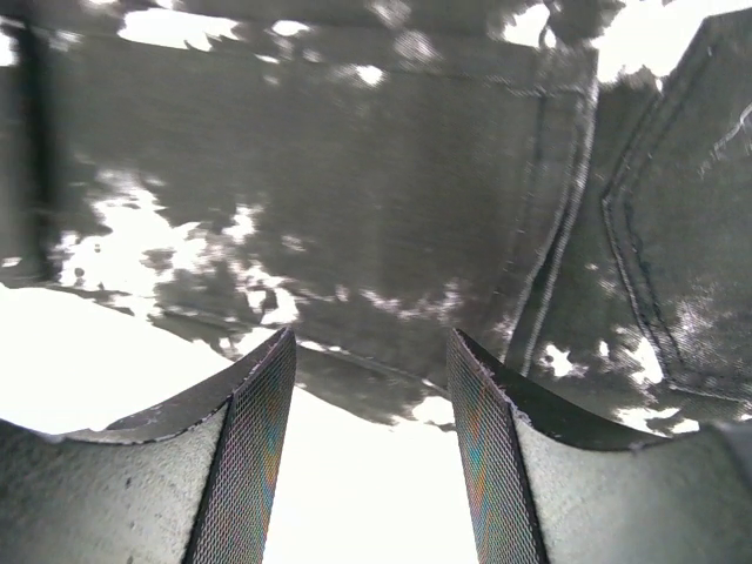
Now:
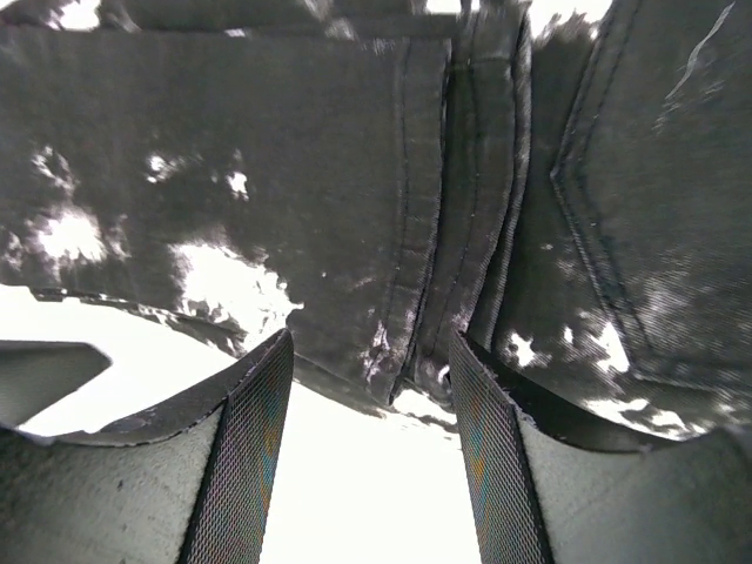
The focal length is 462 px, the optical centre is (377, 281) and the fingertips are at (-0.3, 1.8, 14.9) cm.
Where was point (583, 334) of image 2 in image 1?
[618, 348]
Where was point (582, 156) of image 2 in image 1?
[632, 189]
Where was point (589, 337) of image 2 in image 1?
[624, 351]
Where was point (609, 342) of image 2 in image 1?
[644, 356]
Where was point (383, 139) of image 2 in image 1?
[439, 151]
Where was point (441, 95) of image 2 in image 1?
[507, 117]
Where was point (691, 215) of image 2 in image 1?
[719, 250]
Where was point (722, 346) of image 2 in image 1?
[744, 363]
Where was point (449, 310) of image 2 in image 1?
[491, 319]
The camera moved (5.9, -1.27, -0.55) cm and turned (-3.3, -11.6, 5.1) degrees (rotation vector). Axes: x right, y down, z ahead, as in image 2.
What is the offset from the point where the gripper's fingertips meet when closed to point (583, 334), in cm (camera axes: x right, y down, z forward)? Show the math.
Match in image 1: (618, 348)
Lens distortion: small
Corrected for the turn = (618, 348) rotated by (3.3, 11.6, -5.1) degrees = (756, 299)
Parallax in x = 756 − 583 = 173 px
Pixels from centre = 756 − 377 = 379 px
Depth = (focal length × move right − pixels from centre × move ahead) ÷ parallax = (462 × 5.9 − 379 × (-0.55)) ÷ 173 = (2725.8 − (-208.45)) ÷ 173 = 2934.25 ÷ 173 = 17.0 cm
Right of the camera = (x − centre x) × depth ÷ focal length = (583 − 377) × 17.0 ÷ 462 = 7.6 cm
Down from the camera = (y − centre y) × depth ÷ focal length = (334 − 281) × 17.0 ÷ 462 = 2.0 cm
Offset = (right, down, depth) − fingertips = (7.6, 2.0, 17.0) − (-0.3, 1.8, 14.9) = (7.9, 0.2, 2.1) cm
Would closing now pinch that exact spot? no
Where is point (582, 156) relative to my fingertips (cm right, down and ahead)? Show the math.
Match in image 1: (632, 189)
Lens distortion: small
Corrected for the turn = (632, 189) rotated by (3.3, 11.6, -5.1) degrees = (764, 114)
Parallax in x = 764 − 582 = 182 px
Pixels from centre = 764 − 377 = 387 px
Depth = (focal length × move right − pixels from centre × move ahead) ÷ parallax = (462 × 5.9 − 387 × (-0.55)) ÷ 182 = (2725.8 − (-212.85)) ÷ 182 = 2938.65 ÷ 182 = 16.1 cm
Right of the camera = (x − centre x) × depth ÷ focal length = (582 − 377) × 16.1 ÷ 462 = 7.1 cm
Down from the camera = (y − centre y) × depth ÷ focal length = (156 − 281) × 16.1 ÷ 462 = -4.4 cm
Offset = (right, down, depth) − fingertips = (7.1, -4.4, 16.1) − (-0.3, 1.8, 14.9) = (7.4, -6.2, 1.2) cm
Would closing now pinch that exact spot? no
